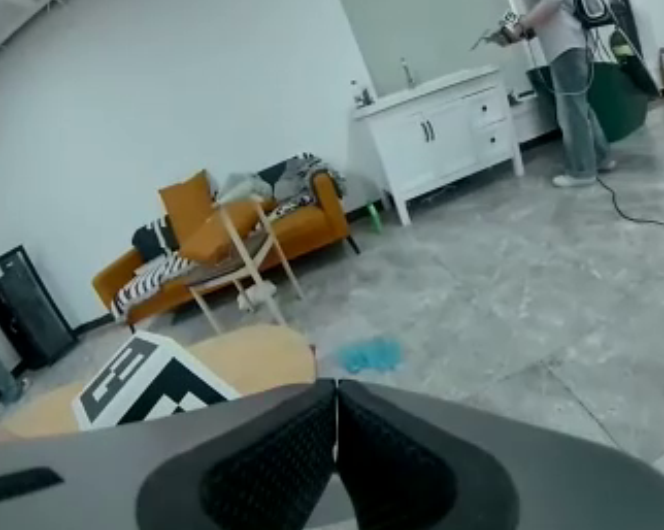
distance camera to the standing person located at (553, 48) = 3.7 ft
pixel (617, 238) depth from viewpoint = 3.3 ft
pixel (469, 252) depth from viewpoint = 4.6 ft
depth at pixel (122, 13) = 5.3 ft
